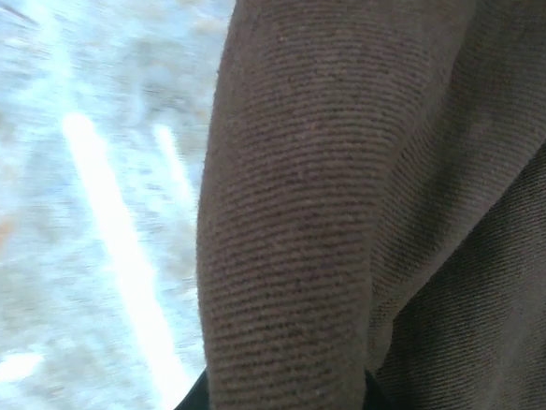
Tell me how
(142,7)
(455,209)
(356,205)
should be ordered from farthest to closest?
1. (142,7)
2. (455,209)
3. (356,205)

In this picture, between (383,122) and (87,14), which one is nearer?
(383,122)

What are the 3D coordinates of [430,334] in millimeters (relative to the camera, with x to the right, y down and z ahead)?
(50, 41, 116)

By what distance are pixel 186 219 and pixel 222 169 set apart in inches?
3.32

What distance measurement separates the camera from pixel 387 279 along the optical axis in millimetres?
99

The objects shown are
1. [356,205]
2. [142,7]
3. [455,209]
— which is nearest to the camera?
[356,205]

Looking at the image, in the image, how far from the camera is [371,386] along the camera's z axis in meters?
0.063

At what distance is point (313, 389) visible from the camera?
6.0 cm

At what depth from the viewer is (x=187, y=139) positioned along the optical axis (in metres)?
0.147

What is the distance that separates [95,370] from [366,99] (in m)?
0.157

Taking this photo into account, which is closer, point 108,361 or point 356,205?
point 356,205

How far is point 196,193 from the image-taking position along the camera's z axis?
0.148 meters

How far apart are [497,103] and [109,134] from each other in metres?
0.139

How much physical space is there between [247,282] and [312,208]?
1.7cm

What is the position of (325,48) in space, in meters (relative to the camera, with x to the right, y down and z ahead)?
(0.010, -0.029, 0.068)

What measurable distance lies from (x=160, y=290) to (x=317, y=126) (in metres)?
0.113

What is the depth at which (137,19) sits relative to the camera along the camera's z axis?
146 mm

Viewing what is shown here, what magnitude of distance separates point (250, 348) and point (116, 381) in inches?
4.94

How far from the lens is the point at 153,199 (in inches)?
5.90

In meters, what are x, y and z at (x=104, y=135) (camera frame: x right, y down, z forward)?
(-0.069, -0.028, 0.150)

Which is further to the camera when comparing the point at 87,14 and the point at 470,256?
the point at 87,14

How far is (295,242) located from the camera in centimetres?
6.3

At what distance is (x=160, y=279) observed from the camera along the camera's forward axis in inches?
5.97
